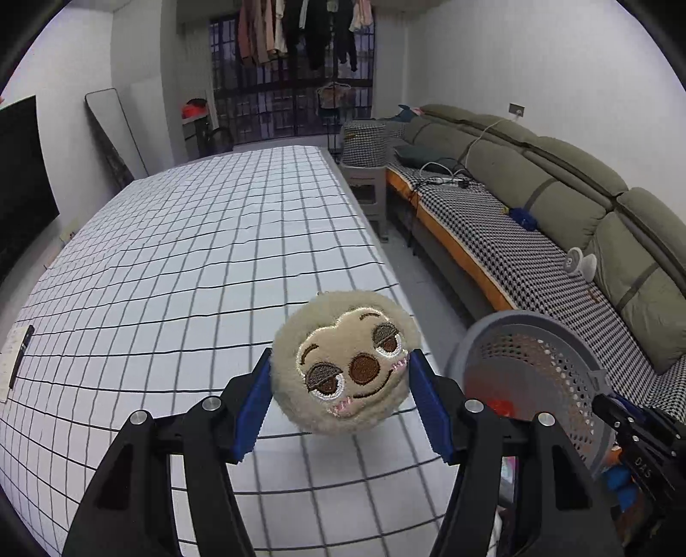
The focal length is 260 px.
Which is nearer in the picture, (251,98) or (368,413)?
(368,413)

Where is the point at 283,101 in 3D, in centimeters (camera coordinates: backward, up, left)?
(-292.1, 258.2, 83.5)

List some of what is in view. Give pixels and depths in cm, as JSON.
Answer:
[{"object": "checked tablecloth", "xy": [193, 266], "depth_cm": 33.3}, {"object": "round beige plush toy", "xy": [343, 363], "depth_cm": 10.2}, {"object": "basket", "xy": [536, 368], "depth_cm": 32.3}, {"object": "sofa", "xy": [557, 192], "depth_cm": 97.4}]

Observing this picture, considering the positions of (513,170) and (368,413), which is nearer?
(368,413)

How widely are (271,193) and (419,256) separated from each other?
124.7cm

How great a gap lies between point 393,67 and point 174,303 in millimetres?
3969

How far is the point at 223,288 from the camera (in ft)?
0.98

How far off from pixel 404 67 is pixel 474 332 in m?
3.99

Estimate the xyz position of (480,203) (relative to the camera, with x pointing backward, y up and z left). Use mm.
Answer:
(-1198, 440, -719)

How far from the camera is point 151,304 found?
10.80 inches

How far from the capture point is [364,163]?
55.96 inches

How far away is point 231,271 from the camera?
32.2cm

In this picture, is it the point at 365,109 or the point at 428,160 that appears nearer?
the point at 428,160

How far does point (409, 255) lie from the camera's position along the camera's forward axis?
5.278ft

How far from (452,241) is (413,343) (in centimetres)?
106.1

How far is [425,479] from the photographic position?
146 mm

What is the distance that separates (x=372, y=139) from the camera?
1332 millimetres

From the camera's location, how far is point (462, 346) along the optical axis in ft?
0.87
